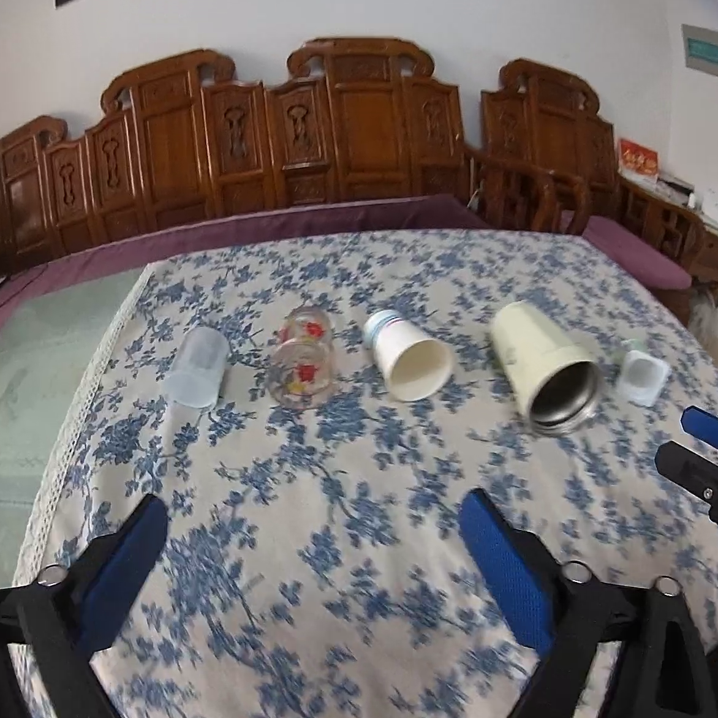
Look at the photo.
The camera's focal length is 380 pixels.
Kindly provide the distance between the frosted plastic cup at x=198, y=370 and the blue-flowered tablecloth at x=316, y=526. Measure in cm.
approximately 19.2 centimeters

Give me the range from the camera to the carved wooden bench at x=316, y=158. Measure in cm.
approximately 113.5 centimeters

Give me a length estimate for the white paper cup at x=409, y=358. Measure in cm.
approximately 9.7 centimeters

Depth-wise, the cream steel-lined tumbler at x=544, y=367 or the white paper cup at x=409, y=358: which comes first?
the cream steel-lined tumbler

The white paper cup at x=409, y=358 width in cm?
approximately 6.1 centimeters

